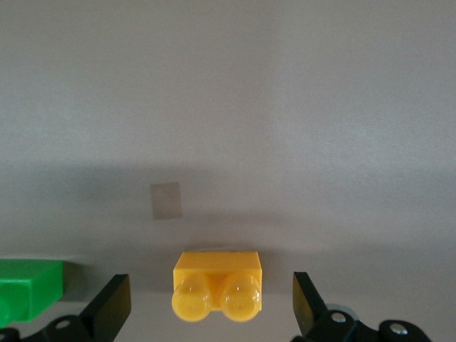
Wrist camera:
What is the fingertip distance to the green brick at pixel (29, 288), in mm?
136mm
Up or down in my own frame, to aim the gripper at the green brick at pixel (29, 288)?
down
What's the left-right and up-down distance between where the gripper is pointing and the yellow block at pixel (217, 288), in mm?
right by 1mm, then down by 20mm
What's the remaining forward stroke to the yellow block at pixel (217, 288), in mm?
27mm
